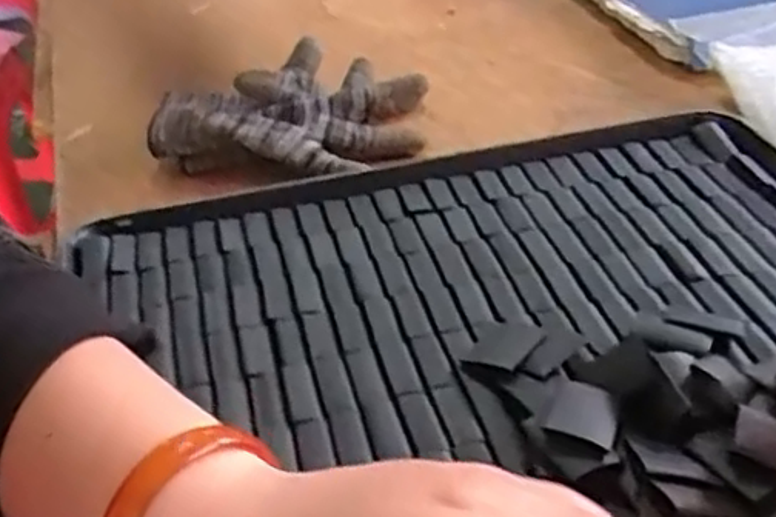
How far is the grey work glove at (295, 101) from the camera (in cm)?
58.7
